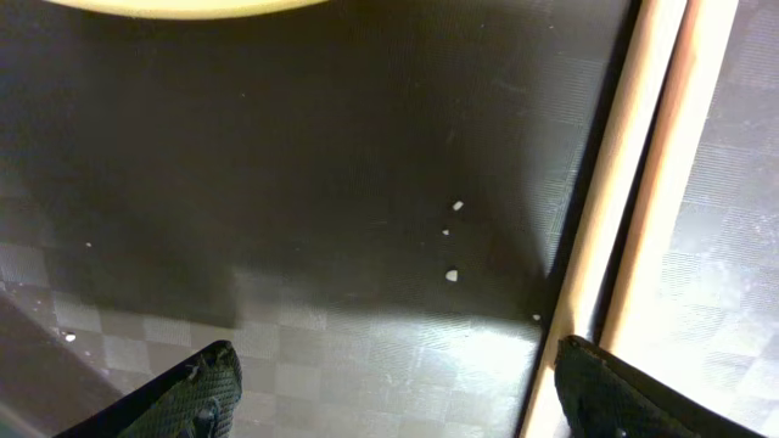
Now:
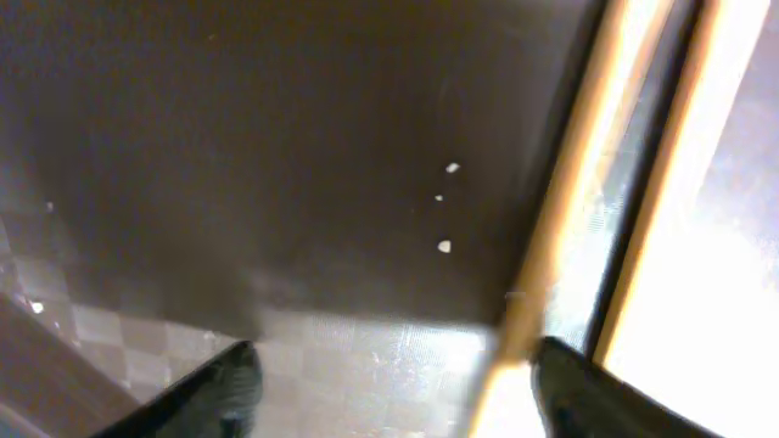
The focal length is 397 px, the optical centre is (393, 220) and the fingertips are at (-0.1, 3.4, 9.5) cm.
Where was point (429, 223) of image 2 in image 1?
[435, 254]
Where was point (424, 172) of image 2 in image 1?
[429, 208]
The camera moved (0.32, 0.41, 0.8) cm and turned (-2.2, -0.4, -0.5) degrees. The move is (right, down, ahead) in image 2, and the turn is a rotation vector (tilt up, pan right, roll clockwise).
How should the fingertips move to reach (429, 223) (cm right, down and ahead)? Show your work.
Same point in image 1: (435, 254)
Lens distortion: small
Without the rotation = (435, 254) rotated by (2.2, 0.4, 0.5) degrees = (437, 239)
Disparity in y = 239 - 223 = 16 px
Pixels from centre = 239 - 220 = 19 px
Depth = (focal length * move down - pixels from centre * move ahead) / disparity = (397 * 0.41 - 19 * 0.8) / 16 = (162.77 - 15.2) / 16 = 147.57 / 16 = 9.2 cm
Right of the camera = (x - centre x) * depth / focal length = (429 - 393) * 9.2 / 397 = 0.8 cm
Down from the camera = (y - centre y) * depth / focal length = (223 - 220) * 9.2 / 397 = 0.1 cm
From the fingertips = (right, down, depth) - fingertips = (0.8, 0.1, 9.2) - (-0.1, 3.4, 9.5) = (0.9, -3.3, -0.3) cm
Between the fingers? no
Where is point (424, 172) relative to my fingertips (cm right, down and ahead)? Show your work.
Same point in image 1: (429, 208)
Lens distortion: small
Without the rotation = (429, 208) rotated by (2.2, 0.4, 0.5) degrees = (432, 193)
Disparity in y = 193 - 172 = 21 px
Pixels from centre = 193 - 220 = -27 px
Depth = (focal length * move down - pixels from centre * move ahead) / disparity = (397 * 0.41 - (-27) * 0.8) / 21 = (162.77 - (-21.6)) / 21 = 184.37 / 21 = 8.8 cm
Right of the camera = (x - centre x) * depth / focal length = (424 - 393) * 8.8 / 397 = 0.7 cm
Down from the camera = (y - centre y) * depth / focal length = (172 - 220) * 8.8 / 397 = -1.1 cm
From the fingertips = (right, down, depth) - fingertips = (0.7, -1.1, 8.8) - (-0.1, 3.4, 9.5) = (0.8, -4.5, -0.7) cm
Between the fingers? no
